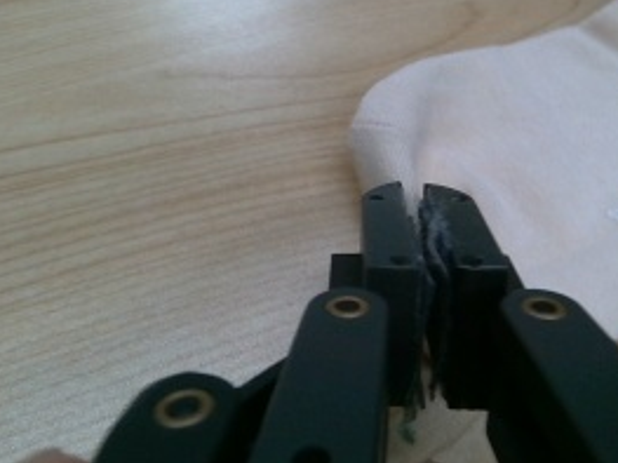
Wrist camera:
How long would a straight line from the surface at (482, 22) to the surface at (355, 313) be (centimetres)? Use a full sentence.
The estimated distance from the surface at (355, 313) to the surface at (482, 22) is 12.3 centimetres.

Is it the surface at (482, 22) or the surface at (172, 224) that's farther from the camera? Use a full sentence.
Of the surface at (482, 22) and the surface at (172, 224), the one sitting further away is the surface at (482, 22).

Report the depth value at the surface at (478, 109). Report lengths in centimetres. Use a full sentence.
The image puts the surface at (478, 109) at a depth of 12.1 centimetres.

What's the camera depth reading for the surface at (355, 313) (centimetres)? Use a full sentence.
The distance between the lens and the surface at (355, 313) is 7.1 centimetres.

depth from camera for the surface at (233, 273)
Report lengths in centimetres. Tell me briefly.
The surface at (233, 273) sits 10.9 centimetres from the camera.

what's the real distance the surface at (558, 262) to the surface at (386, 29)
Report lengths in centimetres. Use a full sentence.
The estimated distance from the surface at (386, 29) to the surface at (558, 262) is 8.7 centimetres.

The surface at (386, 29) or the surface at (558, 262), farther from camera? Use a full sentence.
Between the surface at (558, 262) and the surface at (386, 29), the one that lies farther from the camera is the surface at (386, 29).

